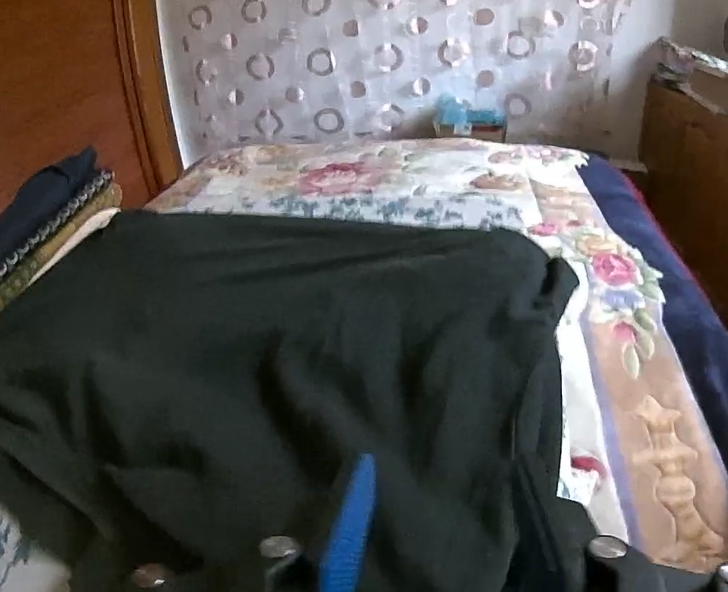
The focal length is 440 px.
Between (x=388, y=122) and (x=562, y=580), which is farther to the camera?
(x=388, y=122)

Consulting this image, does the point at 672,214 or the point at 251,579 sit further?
the point at 672,214

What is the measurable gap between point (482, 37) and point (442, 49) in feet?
0.634

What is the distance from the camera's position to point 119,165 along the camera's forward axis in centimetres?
108.6

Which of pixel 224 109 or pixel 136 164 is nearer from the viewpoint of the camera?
pixel 136 164

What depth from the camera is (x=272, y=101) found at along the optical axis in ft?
6.826

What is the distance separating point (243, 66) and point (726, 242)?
89.67 inches

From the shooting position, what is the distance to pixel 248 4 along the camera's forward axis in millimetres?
1799

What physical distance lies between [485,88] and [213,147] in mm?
1424

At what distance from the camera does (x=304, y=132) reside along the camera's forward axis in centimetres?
215.7

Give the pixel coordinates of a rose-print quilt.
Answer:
(618,293)

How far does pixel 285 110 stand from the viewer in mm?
2103

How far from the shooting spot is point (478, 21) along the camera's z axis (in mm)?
1718

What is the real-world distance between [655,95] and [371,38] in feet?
4.550

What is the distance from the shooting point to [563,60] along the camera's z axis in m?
1.735

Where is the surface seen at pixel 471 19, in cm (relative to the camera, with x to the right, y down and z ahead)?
(42.3, -128.0, 172.1)

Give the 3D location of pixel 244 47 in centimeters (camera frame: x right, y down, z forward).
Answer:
(-63.7, -123.5, 192.8)

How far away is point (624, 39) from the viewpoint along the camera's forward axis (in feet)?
5.256
